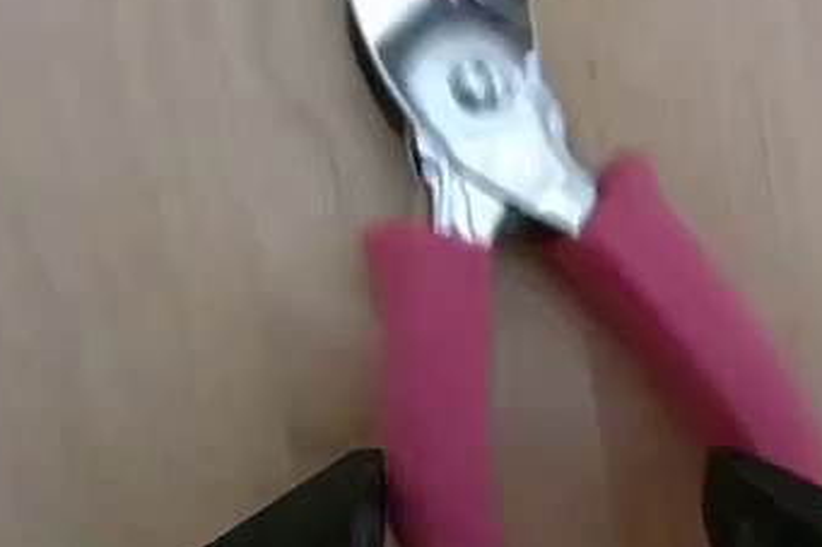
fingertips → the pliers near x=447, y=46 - 6 cm
